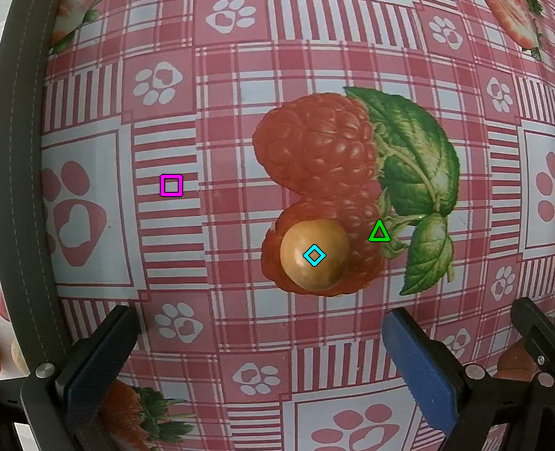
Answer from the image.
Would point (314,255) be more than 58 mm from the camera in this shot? Yes.
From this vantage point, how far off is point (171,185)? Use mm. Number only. 101
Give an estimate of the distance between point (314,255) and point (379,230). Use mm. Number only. 33
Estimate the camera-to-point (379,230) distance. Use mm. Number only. 108
